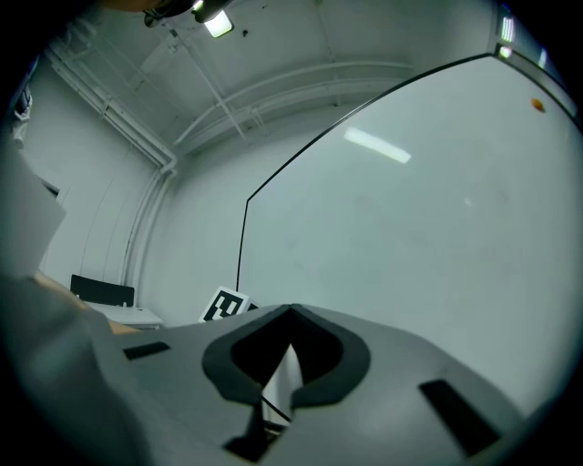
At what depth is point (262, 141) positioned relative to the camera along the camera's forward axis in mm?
1509

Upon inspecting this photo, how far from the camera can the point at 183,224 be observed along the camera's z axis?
4.624ft

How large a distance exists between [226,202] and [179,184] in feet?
4.67

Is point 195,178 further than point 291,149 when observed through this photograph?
Yes

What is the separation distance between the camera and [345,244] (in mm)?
252

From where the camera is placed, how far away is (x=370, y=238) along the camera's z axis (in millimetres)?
218

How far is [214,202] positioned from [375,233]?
5.034 feet

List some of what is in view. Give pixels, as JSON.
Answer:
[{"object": "board", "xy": [428, 218]}]

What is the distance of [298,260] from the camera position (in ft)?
1.10

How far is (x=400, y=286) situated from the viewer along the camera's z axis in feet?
0.54

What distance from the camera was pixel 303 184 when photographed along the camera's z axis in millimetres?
398

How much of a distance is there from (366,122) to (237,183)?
1.34 metres

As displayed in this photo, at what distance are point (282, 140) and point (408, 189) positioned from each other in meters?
1.61

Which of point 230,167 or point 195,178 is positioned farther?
point 195,178

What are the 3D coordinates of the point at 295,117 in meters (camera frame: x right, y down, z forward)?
(0.042, -1.589, 1.551)

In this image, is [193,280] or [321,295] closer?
[321,295]

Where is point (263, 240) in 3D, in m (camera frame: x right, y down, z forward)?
(-0.105, 0.025, 0.493)

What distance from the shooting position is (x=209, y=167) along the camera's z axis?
1.68 m
